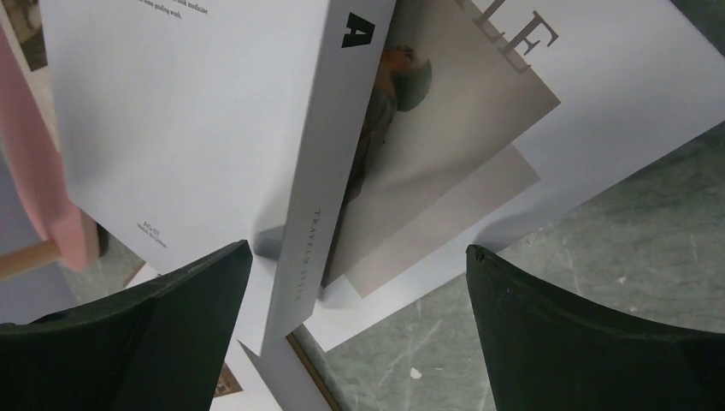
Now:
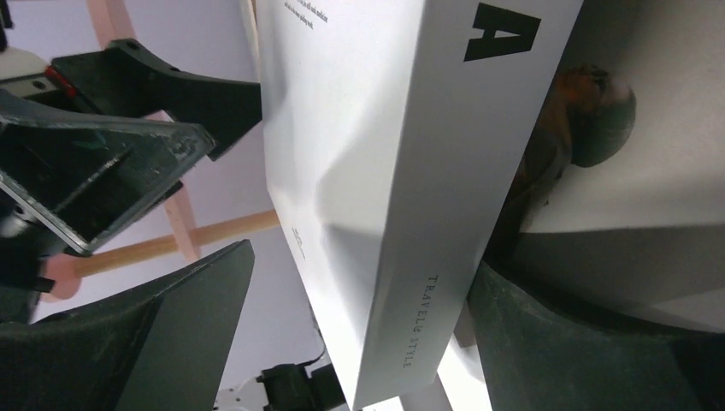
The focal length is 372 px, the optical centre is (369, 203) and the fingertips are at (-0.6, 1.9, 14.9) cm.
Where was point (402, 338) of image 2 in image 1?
[296, 271]
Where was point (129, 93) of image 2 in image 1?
out of view
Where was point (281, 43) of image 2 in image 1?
[111, 29]
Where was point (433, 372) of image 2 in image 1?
[313, 302]
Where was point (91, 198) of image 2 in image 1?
out of view
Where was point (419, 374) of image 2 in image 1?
[304, 306]
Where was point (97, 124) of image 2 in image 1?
out of view
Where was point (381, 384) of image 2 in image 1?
[278, 323]
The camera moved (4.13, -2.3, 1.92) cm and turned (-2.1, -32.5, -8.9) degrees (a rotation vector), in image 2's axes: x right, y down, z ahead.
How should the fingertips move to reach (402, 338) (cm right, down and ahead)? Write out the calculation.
Match in image 1: (296, 271)
Lens distortion: small
With the camera's turn undone = (296, 271) rotated by (2.1, 32.5, 8.9) degrees = (504, 264)
Shift in x = 504 − 402 = 102 px
Pixels from centre = 504 − 369 = 135 px
Depth = (focal length × move right − pixels from centre × move ahead) ÷ shift = (372 × 4.13 − 135 × 1.92) ÷ 102 = (1536.36 − 259.2) ÷ 102 = 1277.16 ÷ 102 = 12.5 cm
Right of the camera = (x − centre x) × depth ÷ focal length = (402 − 369) × 12.5 ÷ 372 = 1.1 cm
Down from the camera = (y − centre y) × depth ÷ focal length = (338 − 203) × 12.5 ÷ 372 = 4.5 cm
Offset = (right, down, depth) − fingertips = (1.1, 4.5, 12.5) − (-0.6, 1.9, 14.9) = (1.7, 2.6, -2.4) cm
If I closed now, would that point be between the fingertips? maybe
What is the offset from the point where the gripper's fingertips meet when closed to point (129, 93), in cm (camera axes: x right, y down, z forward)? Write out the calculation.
Match in image 1: out of view, so can't triangulate
Estimated depth ≈ 24.4 cm
Right of the camera ≈ -15.9 cm
Down from the camera ≈ -7.3 cm
Offset = (right, down, depth) − fingertips = (-15.9, -7.3, 24.4) − (-0.6, 1.9, 14.9) = (-15.3, -9.2, 9.5) cm
If I closed now, would that point be between the fingertips? no
